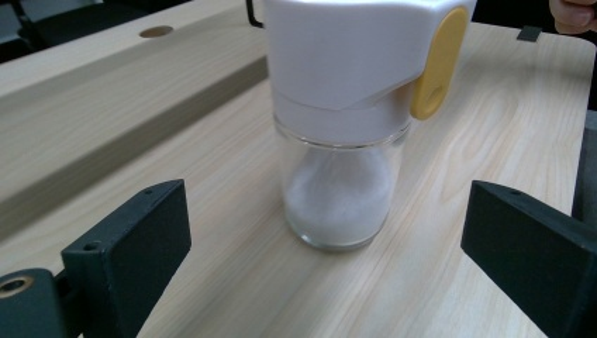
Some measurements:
* **straight-line distance the point at (192, 71) to the point at (524, 116) (inches):** 18.5
* **range to the point at (559, 82) (inches):** 16.1
* **camera-to-point at (556, 188) distance (inches):** 10.7
* **nearer to lens (the point at (371, 234) / the point at (155, 152)):** point at (371, 234)
* **sensor-to-point at (524, 116) distance (inches):** 14.1
* **depth at the point at (192, 71) (inches):** 19.4
* **sensor-to-point at (372, 302) distance (inches):** 8.3
